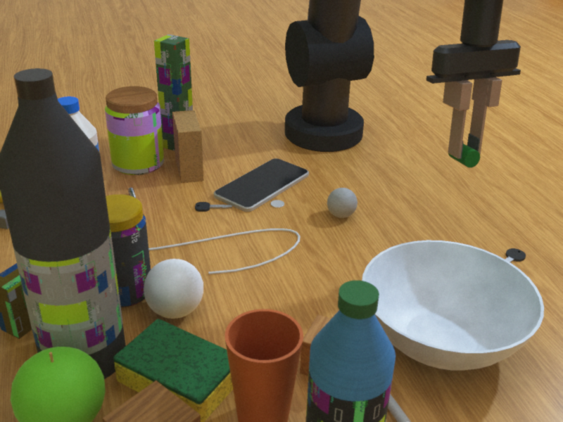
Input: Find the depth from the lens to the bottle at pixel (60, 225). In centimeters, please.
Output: 57.2 cm
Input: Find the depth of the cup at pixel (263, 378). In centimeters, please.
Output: 57.0 cm
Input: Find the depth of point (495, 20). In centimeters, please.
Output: 71.5 cm
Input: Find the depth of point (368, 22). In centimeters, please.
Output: 178.2 cm
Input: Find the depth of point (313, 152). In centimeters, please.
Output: 112.6 cm
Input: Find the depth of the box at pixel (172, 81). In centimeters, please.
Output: 105.1 cm
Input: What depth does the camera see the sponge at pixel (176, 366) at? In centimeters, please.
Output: 65.1 cm
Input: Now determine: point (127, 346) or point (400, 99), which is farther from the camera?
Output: Point (400, 99)
